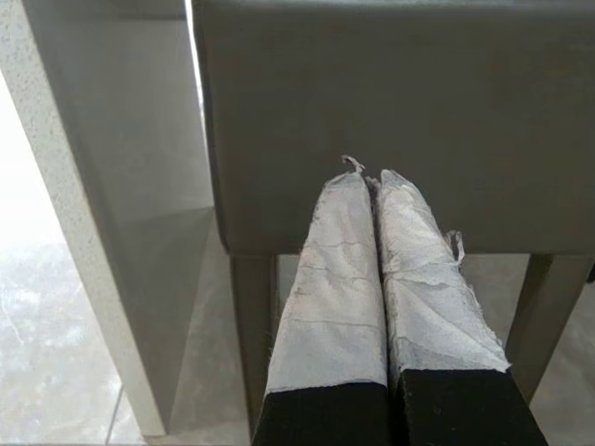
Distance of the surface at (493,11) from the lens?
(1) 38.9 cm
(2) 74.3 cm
1
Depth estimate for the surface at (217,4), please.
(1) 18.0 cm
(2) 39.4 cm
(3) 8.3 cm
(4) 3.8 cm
2
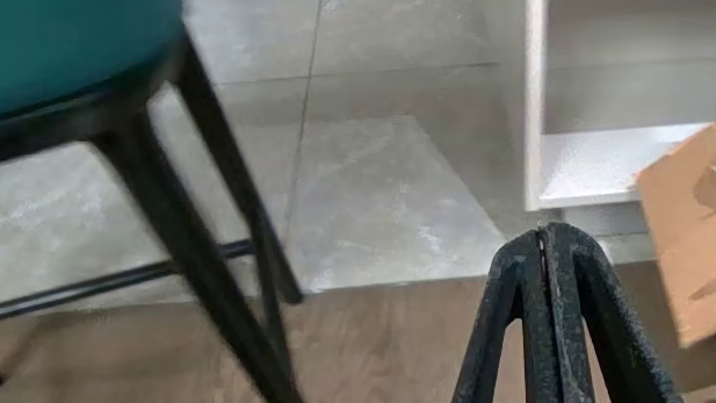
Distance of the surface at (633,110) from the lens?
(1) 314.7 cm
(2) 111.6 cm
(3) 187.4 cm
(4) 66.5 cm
2
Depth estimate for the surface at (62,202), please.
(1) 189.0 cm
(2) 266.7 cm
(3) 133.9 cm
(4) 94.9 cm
3
